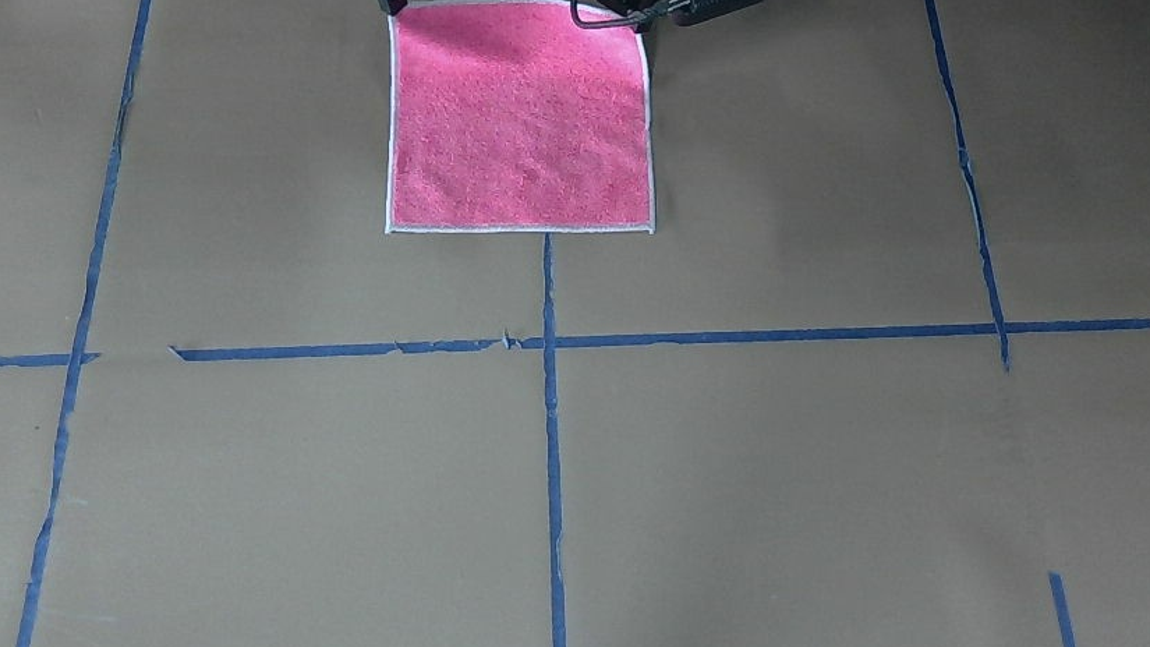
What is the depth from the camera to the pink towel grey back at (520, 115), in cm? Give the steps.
Physical span ≈ 24.9 cm
Opposite edges: (389, 115), (650, 115)
Span in the image = 650 - 389 = 261 px
Focal length ≈ 960 px
Distance = focal length × physical span / span in the image = 960 × 24.9 / 261 = 91.6 cm
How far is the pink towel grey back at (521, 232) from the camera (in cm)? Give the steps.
Physical span ≈ 24.0 cm
Opposite edges: (389, 232), (653, 232)
Span in the image = 653 - 389 = 264 px
Distance = focal length × physical span / span in the image = 960 × 24.0 / 264 = 87.3 cm
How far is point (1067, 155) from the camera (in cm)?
92.9
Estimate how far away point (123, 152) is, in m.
0.888
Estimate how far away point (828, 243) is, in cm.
88.5
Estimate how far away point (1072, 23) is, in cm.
100.3
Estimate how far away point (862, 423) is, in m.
0.817
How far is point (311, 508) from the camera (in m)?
0.770
